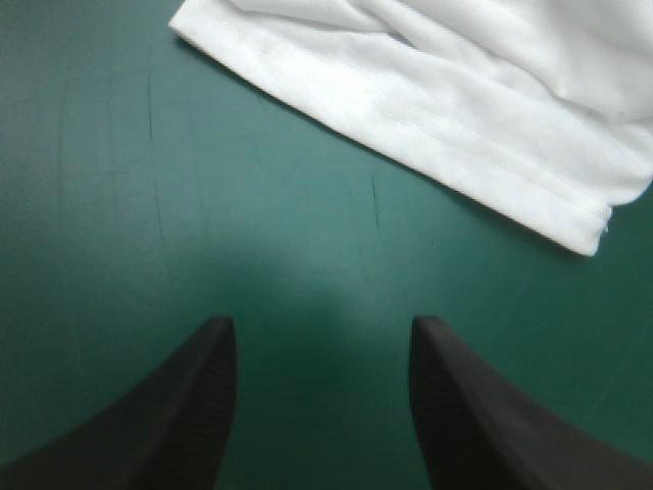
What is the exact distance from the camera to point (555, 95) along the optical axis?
20.7 centimetres

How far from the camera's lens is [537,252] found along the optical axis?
20.3 centimetres

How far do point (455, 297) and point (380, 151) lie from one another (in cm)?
6.4

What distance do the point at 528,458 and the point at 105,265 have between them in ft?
0.51

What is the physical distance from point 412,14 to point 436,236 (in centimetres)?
8.5

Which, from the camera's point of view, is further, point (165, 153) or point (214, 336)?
point (165, 153)

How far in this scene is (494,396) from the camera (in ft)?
0.27

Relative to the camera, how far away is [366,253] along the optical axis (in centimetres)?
19.3

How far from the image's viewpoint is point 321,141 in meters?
0.19

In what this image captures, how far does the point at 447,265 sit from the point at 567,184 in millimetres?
59

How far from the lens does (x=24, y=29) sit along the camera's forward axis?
183 mm

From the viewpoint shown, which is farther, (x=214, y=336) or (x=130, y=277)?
(x=130, y=277)

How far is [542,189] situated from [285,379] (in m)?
0.12

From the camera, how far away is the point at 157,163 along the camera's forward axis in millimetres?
185

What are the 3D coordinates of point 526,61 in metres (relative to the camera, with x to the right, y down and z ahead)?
(0.081, -0.063, 0.201)

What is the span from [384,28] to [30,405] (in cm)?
18.5

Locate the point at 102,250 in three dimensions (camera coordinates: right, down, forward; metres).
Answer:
(-0.077, 0.011, 0.179)

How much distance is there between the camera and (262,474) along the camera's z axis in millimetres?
180

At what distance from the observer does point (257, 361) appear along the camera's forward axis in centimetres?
18.3

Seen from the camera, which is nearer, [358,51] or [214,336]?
[214,336]

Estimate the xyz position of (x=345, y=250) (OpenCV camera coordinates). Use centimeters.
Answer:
(0.9, 1.2, 19.2)
